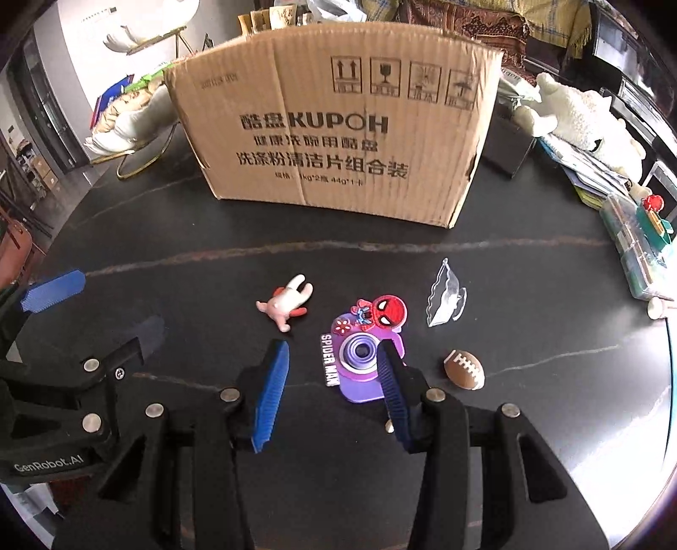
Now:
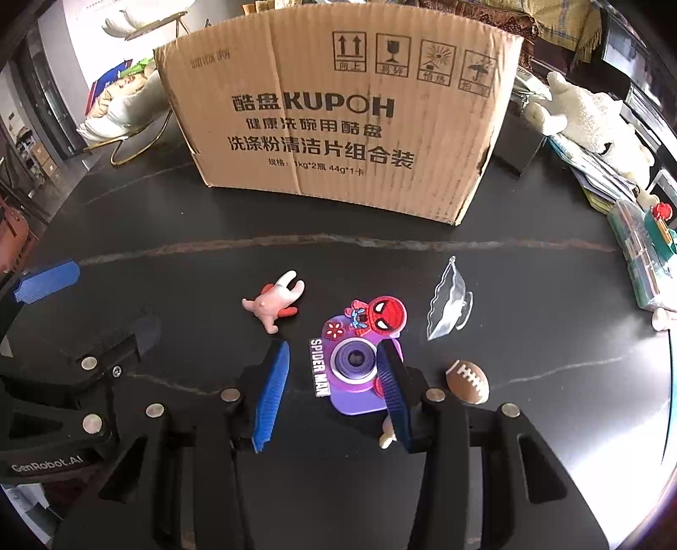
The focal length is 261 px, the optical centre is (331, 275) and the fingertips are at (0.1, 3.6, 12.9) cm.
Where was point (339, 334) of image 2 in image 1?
[346, 330]
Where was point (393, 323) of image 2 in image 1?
[395, 319]
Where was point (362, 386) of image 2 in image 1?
[368, 375]
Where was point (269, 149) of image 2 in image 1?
[276, 164]
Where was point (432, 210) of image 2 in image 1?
[427, 215]
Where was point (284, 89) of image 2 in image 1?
[288, 110]
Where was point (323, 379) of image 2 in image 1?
[333, 370]
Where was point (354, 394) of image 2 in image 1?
[362, 383]
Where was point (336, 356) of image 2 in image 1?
[344, 350]
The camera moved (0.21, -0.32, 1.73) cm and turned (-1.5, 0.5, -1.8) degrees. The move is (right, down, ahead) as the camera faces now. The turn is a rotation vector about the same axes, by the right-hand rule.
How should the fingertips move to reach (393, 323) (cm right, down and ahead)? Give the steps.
Same point in image 1: (395, 319)
Lens distortion: small
Without the rotation = (395, 319) rotated by (1.5, -0.5, 1.8) degrees = (391, 314)
Shift in y = 314 - 323 = -9 px, too small to triangulate
Depth ~ 13.6 cm
Right of the camera = (x - centre x) * depth / focal length = (393 - 331) * 13.6 / 261 = 3.2 cm
Down from the camera = (y - centre y) * depth / focal length = (323 - 275) * 13.6 / 261 = 2.5 cm
From the fingertips = (right, down, depth) - fingertips = (3.2, 2.5, 13.6) - (0.1, 3.6, 12.9) = (3.1, -1.1, 0.7) cm
Between the fingers? maybe
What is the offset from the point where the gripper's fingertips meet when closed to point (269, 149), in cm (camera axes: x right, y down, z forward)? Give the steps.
Same point in image 1: (276, 164)
Lens distortion: too large to triangulate
Depth ~ 17.1 cm
Right of the camera ~ -4.5 cm
Down from the camera ~ -9.2 cm
From the fingertips = (right, down, depth) - fingertips = (-4.5, -9.2, 17.1) - (0.1, 3.6, 12.9) = (-4.6, -12.8, 4.2) cm
Between the fingers? no
